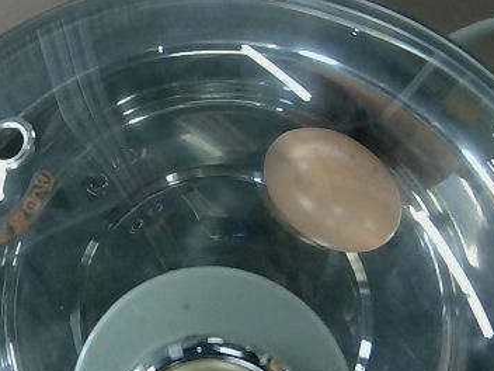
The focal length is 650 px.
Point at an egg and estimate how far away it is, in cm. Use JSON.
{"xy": [333, 191], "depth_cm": 24.5}
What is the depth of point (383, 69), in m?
0.198
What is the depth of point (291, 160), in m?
0.250
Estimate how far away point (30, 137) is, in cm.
22.5
